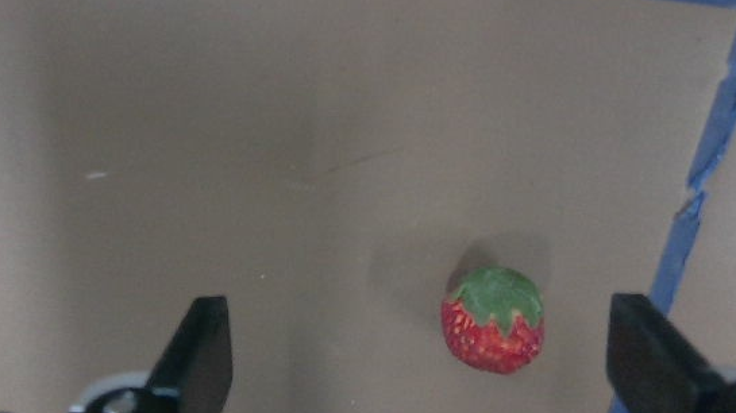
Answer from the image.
the strawberry lateral offset:
24 mm to the right
camera depth of the strawberry:
187 mm
